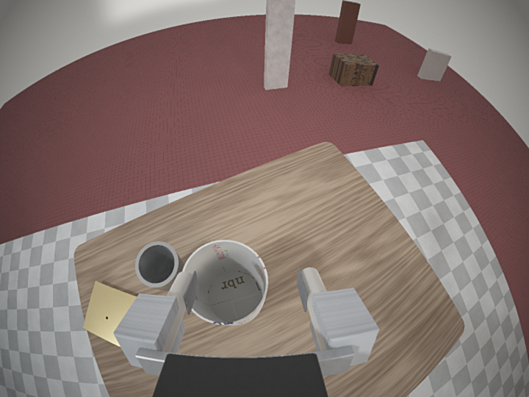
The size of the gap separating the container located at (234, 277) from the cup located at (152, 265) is 0.019 m.
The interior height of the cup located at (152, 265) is 0.071 m.
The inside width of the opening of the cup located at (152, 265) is 0.043 m.
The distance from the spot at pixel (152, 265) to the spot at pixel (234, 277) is 0.103 m.
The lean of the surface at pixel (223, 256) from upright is 1 deg.
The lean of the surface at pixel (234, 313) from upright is 90 deg.
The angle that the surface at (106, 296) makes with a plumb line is 90 deg.
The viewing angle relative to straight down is 32 deg.
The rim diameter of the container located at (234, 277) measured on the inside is 0.071 m.
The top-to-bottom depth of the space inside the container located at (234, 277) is 0.100 m.
